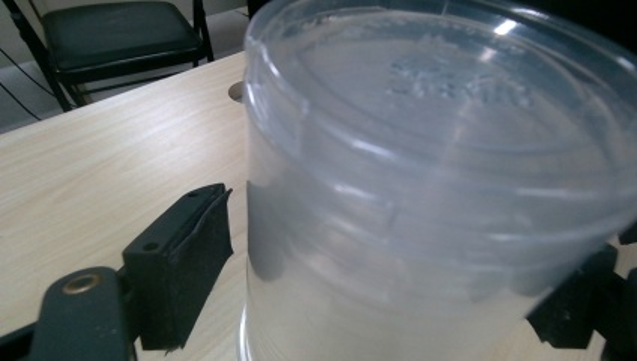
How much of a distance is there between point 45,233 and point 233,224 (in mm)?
128

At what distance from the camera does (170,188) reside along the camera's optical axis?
26.3 centimetres

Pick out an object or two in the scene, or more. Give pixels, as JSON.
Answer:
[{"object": "container", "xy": [421, 187]}]

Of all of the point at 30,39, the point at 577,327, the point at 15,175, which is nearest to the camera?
the point at 577,327

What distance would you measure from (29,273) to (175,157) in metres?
0.127

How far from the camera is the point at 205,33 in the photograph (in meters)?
0.995

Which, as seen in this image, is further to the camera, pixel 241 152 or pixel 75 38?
pixel 75 38

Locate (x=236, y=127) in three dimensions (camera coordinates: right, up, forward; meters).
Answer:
(-0.081, 0.053, 0.322)

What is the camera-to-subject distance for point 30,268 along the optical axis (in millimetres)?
208

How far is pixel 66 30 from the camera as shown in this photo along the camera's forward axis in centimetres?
90.1

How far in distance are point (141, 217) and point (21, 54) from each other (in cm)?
123.4

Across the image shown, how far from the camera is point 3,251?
0.214 metres

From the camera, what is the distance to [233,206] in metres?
0.256

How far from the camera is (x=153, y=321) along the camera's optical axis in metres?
0.065

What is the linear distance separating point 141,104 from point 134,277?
0.325 metres

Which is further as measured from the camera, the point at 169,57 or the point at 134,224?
the point at 169,57

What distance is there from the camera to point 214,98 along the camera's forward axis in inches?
13.91

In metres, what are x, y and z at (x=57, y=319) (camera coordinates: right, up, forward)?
(-0.041, -0.022, 0.051)
